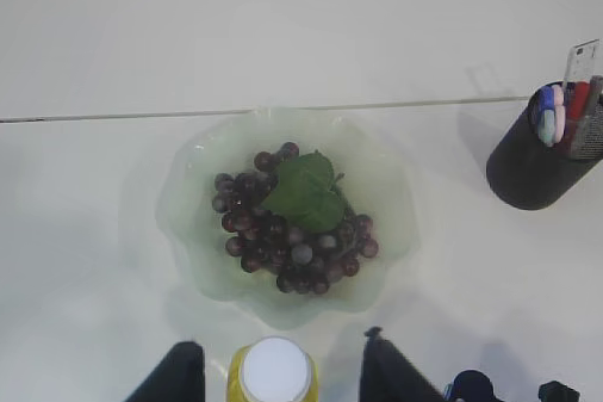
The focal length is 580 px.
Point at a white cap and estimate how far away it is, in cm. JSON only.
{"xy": [273, 373], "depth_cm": 32.6}
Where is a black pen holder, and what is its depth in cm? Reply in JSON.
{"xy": [551, 154], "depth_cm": 51.1}
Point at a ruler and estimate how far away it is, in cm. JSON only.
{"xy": [583, 59], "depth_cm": 50.8}
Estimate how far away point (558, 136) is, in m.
0.507
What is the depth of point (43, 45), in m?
0.669
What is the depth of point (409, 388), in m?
0.096
